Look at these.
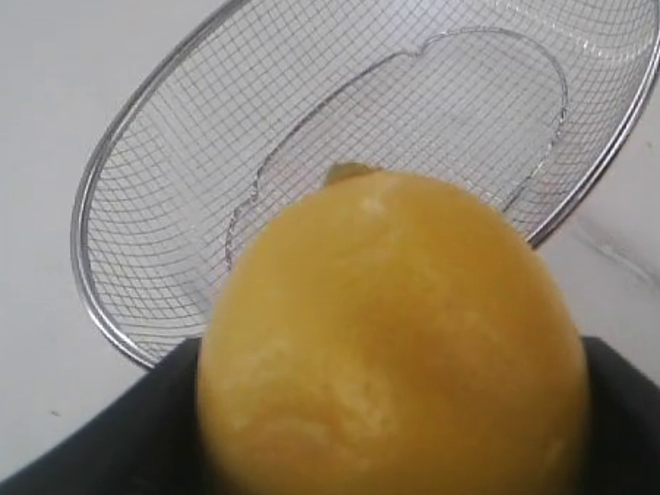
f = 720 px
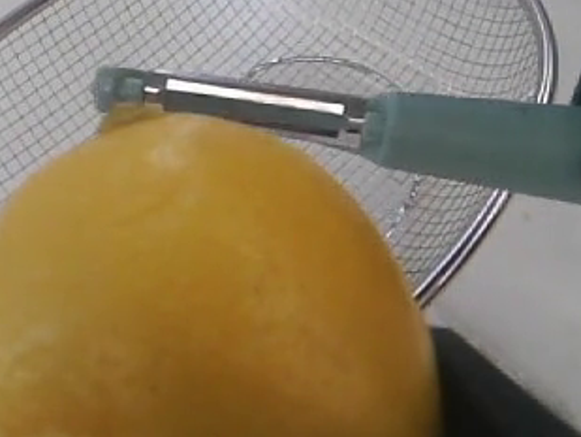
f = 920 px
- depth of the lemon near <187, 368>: 9.0 cm
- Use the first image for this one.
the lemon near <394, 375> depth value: 9.1 cm
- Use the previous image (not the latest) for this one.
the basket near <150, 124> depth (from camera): 38.5 cm
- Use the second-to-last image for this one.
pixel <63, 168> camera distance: 47.5 cm
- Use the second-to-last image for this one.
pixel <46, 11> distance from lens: 58.0 cm
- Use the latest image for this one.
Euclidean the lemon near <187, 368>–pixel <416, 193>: 30.5 cm
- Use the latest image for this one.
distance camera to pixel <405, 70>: 43.3 cm
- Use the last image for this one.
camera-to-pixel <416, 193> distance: 38.7 cm
